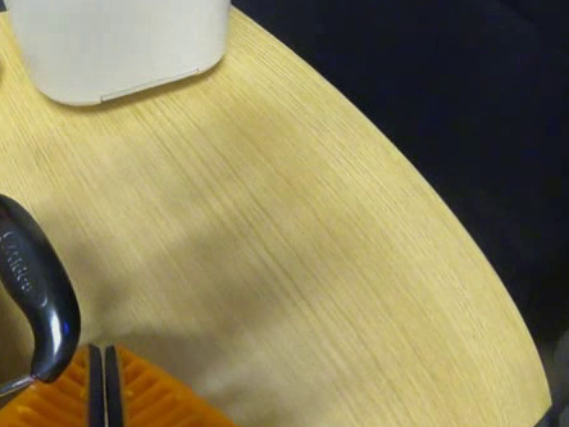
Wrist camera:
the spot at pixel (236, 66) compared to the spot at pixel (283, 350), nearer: the spot at pixel (283, 350)
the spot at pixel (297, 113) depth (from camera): 8.4 inches
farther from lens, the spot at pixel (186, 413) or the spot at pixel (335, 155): the spot at pixel (335, 155)
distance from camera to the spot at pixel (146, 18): 5.9 inches
